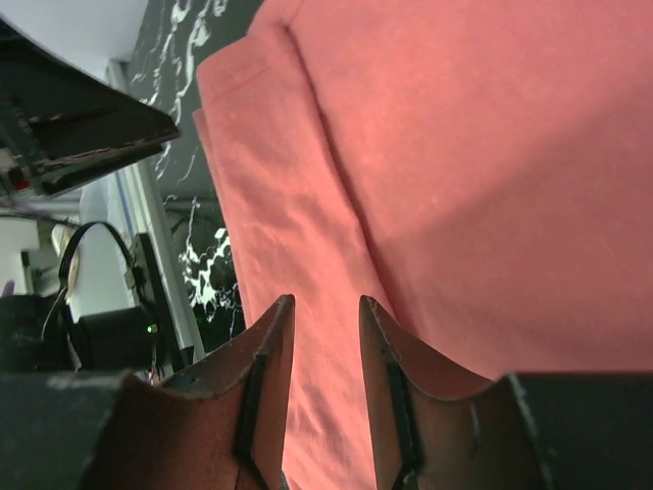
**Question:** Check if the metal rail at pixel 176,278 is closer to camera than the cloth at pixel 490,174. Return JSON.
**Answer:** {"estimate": false}

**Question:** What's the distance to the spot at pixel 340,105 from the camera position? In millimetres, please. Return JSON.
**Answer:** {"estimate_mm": 179}

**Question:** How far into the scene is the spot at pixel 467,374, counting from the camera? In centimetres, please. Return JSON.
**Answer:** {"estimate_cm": 7.6}

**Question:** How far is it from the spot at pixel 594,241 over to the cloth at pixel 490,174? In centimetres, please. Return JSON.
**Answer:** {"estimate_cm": 3.7}

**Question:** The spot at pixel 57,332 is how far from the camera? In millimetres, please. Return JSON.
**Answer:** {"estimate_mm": 312}

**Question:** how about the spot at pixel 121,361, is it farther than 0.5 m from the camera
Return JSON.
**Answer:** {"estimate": false}

